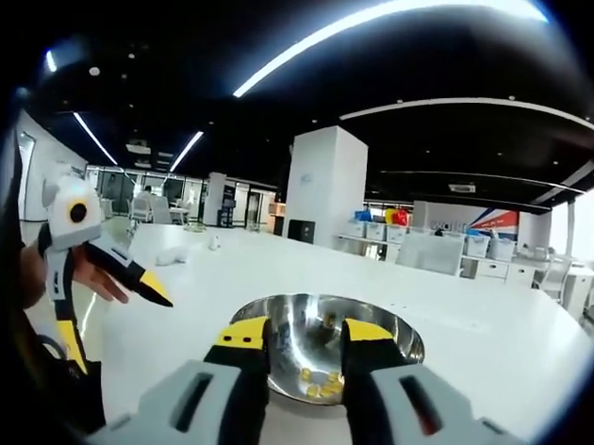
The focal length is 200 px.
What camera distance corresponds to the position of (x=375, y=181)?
5.47 meters

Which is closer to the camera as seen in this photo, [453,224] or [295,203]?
[295,203]

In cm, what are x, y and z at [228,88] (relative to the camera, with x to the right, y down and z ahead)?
(-105.9, -203.2, 238.3)

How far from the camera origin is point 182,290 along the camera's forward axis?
0.39 m

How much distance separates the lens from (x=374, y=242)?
8.167 ft

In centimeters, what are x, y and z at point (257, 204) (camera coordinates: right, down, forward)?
(-113.7, -53.4, 569.2)

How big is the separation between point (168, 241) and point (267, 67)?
2067 millimetres

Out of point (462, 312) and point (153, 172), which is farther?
point (153, 172)

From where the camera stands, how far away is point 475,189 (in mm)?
4210

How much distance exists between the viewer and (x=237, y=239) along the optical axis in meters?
1.27

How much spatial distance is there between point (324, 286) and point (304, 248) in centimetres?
67.6

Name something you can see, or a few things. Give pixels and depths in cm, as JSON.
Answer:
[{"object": "white column", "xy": [324, 186], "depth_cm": 305.5}, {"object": "bowl", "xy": [405, 338], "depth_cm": 16.9}]

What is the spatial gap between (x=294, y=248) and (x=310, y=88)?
2361 millimetres

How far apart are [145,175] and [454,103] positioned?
26.714 ft

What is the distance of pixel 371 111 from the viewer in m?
2.57

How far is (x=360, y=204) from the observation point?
11.449 feet

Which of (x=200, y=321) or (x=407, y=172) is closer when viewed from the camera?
(x=200, y=321)

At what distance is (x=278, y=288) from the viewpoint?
52.2cm
